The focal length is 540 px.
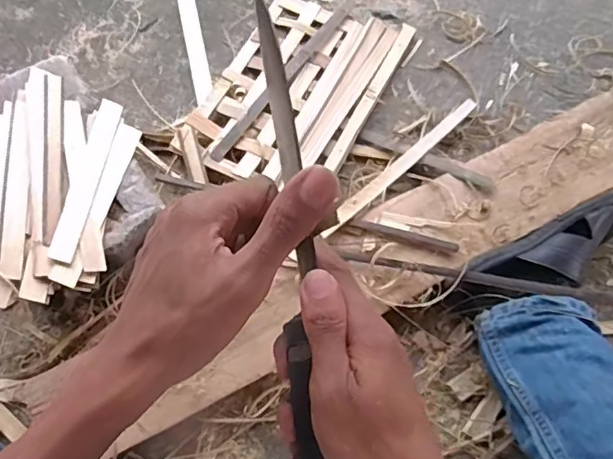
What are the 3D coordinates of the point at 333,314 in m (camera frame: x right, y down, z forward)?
(0.013, 0.044, 0.275)

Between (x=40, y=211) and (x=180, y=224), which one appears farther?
(x=40, y=211)

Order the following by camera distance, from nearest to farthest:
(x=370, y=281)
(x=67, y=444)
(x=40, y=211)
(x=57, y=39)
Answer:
(x=67, y=444), (x=40, y=211), (x=370, y=281), (x=57, y=39)

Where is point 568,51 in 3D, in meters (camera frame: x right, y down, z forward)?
(0.404, -0.273, 0.929)

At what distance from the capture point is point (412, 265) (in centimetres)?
68.0

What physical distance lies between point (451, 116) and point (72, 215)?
544 mm

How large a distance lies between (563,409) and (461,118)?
0.438m

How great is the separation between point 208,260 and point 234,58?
676mm

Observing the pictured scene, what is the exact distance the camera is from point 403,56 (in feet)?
2.917

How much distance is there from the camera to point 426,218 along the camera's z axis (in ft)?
2.386

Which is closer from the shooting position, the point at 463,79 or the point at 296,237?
the point at 296,237

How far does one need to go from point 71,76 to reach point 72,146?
4.81 inches

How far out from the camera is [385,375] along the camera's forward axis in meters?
0.261

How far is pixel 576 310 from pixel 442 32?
493mm

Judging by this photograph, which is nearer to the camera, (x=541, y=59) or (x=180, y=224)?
(x=180, y=224)

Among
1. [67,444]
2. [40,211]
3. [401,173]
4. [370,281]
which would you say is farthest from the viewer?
[401,173]

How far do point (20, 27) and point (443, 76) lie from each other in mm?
667

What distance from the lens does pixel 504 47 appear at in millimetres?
918

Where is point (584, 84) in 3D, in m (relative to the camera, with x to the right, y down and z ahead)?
(0.418, -0.216, 0.903)

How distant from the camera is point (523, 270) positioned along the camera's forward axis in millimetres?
678

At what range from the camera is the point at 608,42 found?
939 mm

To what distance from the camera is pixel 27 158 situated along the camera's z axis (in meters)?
0.621

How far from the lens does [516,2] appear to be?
3.147ft
